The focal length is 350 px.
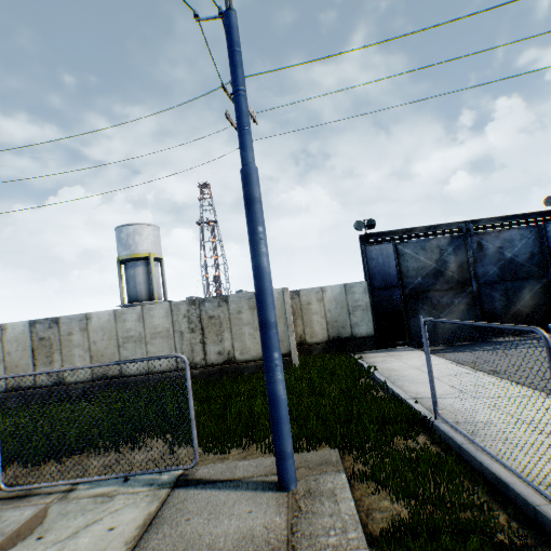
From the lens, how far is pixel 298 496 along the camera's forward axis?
16.2 feet

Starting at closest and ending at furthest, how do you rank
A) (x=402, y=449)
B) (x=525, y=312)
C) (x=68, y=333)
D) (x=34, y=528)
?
(x=34, y=528)
(x=402, y=449)
(x=68, y=333)
(x=525, y=312)

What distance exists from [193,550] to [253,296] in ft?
36.2

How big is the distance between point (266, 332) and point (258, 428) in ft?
11.5

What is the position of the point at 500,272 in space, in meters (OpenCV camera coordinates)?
(11.83, -0.12, 17.69)

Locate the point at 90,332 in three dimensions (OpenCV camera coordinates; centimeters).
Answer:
(-793, 246, 1510)

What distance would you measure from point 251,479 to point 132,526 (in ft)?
5.98

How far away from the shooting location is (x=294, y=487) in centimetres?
517

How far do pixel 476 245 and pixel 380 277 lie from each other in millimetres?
5377

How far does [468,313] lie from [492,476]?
47.6 feet

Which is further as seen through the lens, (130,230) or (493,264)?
(130,230)

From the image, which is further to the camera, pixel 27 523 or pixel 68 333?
pixel 68 333

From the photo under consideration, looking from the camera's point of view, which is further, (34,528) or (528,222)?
(528,222)

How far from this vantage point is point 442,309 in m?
17.6

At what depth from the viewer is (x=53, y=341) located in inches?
596

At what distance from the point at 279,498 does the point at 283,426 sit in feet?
3.26

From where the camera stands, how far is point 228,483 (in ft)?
18.5

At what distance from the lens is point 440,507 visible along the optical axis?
4.29 meters

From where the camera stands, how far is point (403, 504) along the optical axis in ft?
15.4

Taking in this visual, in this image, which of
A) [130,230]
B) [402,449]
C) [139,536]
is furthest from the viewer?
[130,230]

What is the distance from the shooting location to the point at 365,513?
4.59 meters

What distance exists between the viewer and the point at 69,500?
5842 mm

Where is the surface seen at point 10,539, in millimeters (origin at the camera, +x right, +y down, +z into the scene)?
(-3747, 3748, 4924)
